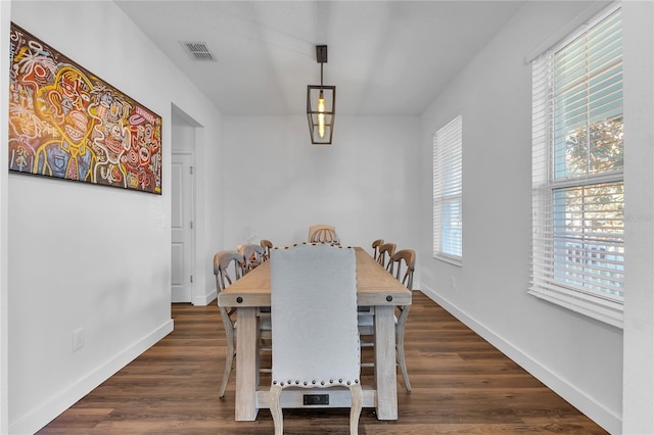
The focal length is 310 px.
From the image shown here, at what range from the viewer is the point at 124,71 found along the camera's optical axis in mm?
2418

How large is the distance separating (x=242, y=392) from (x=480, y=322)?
2.33 m

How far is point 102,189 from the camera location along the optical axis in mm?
2166

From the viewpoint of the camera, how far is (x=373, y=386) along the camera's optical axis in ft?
6.06

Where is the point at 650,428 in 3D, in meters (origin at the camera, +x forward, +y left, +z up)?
(0.93, -0.98, -0.64)

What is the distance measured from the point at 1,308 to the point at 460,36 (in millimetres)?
3452

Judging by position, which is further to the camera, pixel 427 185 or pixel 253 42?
pixel 427 185

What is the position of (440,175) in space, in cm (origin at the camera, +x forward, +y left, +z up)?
(423, -156, 58)

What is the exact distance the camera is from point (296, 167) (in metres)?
4.78

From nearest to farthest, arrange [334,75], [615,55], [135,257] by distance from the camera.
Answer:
1. [615,55]
2. [135,257]
3. [334,75]

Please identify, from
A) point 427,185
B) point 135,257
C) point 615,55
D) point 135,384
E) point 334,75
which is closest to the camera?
point 615,55

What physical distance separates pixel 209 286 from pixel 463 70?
13.4ft

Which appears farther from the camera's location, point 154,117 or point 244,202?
point 244,202

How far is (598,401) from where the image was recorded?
1695 millimetres

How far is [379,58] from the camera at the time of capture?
10.1 ft

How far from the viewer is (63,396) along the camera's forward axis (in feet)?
5.94

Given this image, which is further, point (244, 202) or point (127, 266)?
point (244, 202)

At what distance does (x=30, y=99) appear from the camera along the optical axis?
1.61m

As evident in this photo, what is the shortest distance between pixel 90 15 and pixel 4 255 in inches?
71.2

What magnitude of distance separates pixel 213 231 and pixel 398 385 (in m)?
3.19

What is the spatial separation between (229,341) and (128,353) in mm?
1113

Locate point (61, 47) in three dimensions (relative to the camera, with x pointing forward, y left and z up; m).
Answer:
(1.84, 1.58, 1.02)

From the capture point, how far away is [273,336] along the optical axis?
145 cm
